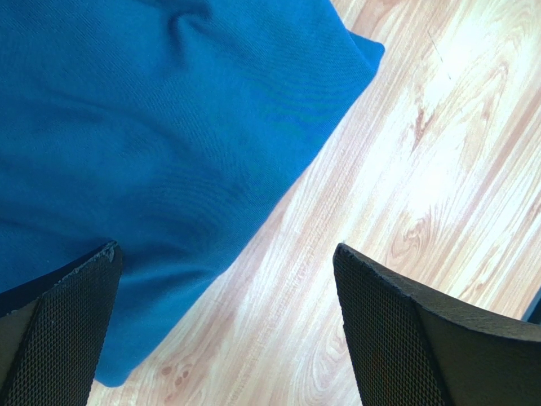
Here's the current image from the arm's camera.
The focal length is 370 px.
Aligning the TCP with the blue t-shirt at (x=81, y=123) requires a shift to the left.
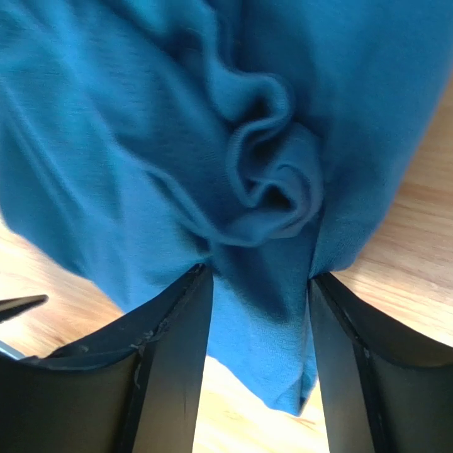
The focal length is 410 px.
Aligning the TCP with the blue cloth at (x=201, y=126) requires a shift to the left.
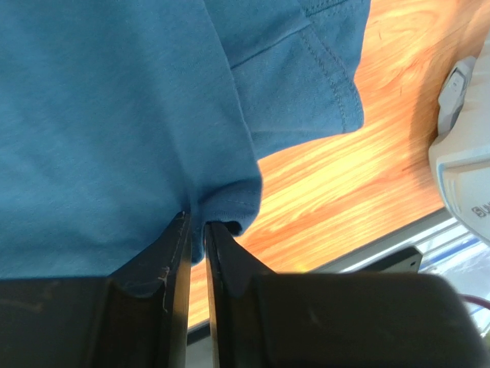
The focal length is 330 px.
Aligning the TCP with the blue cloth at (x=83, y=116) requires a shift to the left.
